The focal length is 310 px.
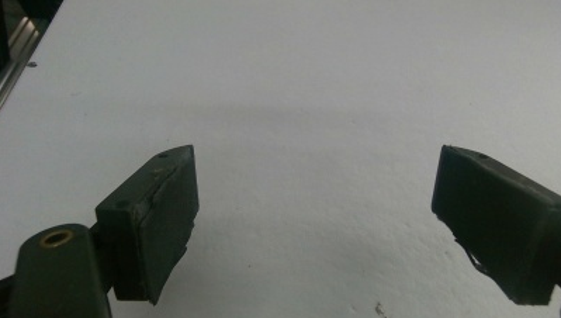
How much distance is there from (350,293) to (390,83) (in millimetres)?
118

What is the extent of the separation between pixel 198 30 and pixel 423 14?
159 millimetres

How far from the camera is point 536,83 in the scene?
7.34 inches

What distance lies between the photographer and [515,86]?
0.601ft

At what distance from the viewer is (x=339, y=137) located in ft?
0.493

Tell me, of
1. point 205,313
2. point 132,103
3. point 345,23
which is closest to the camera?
point 205,313

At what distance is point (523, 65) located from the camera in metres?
0.196

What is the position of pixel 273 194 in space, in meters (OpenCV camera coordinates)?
(-0.003, 0.015, 0.131)

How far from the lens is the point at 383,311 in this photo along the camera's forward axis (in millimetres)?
108

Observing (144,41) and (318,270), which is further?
(144,41)

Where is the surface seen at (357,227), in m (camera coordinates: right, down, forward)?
(0.032, 0.028, 0.125)

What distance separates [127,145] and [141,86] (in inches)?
1.48

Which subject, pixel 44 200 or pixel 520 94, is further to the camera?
pixel 520 94

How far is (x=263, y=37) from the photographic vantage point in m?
0.188

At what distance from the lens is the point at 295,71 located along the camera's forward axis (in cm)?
17.3

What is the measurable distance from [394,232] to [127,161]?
11.9 cm

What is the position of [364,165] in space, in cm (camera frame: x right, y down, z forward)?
(4.0, 0.3, 14.2)

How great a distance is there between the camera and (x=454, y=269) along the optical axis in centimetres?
11.9

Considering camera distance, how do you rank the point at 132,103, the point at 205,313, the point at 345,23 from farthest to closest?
the point at 345,23, the point at 132,103, the point at 205,313

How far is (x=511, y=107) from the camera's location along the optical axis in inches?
6.78

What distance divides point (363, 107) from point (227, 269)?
10.6 cm

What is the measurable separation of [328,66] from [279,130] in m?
0.056
